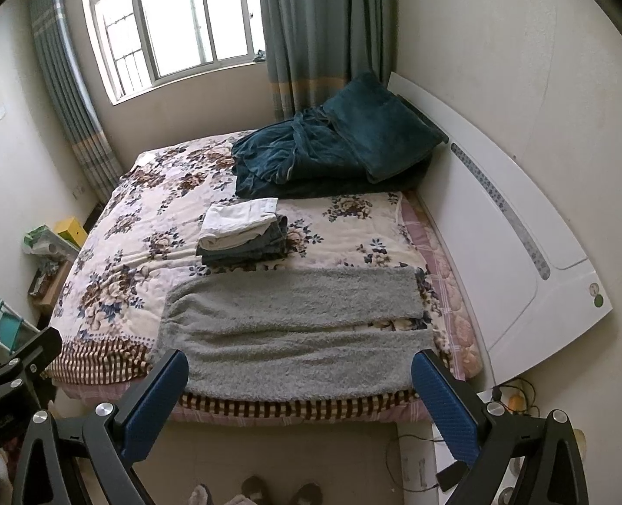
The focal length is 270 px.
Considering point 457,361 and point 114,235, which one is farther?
point 114,235

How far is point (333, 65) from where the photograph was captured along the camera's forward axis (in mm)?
1508

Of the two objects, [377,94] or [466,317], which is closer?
[466,317]

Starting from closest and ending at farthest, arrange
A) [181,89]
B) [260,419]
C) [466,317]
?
[260,419]
[466,317]
[181,89]

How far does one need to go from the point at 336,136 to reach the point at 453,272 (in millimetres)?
835

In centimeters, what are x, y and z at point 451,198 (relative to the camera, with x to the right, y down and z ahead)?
(58.3, -23.3, 97.4)

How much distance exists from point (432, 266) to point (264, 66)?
174.3 centimetres

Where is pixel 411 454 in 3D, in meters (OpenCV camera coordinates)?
(0.366, 0.696, 0.679)

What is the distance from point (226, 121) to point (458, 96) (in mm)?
1678

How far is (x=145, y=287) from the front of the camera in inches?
34.71

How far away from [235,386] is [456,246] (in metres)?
0.930

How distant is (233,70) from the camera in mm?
1566

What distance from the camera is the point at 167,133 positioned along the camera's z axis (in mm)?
1848

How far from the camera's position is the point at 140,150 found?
6.242ft

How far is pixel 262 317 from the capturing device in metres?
0.785

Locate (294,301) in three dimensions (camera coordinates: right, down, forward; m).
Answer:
(-0.052, 0.156, 0.840)

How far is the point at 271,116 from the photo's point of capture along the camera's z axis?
1886mm

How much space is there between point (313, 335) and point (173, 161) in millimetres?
1489

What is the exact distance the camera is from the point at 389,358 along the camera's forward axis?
2.252 ft

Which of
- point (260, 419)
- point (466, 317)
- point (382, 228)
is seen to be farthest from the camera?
point (382, 228)

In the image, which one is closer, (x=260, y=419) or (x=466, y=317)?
(x=260, y=419)

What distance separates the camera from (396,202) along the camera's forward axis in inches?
45.35

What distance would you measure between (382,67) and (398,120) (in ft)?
2.713
